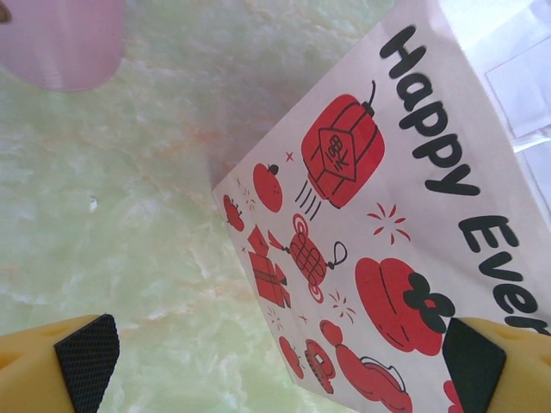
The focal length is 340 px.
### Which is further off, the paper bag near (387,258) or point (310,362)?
point (310,362)

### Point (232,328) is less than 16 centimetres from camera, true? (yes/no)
No

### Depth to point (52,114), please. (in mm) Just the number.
296

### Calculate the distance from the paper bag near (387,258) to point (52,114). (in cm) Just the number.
30.3

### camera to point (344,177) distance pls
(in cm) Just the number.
17.4

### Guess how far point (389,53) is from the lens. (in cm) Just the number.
13.3

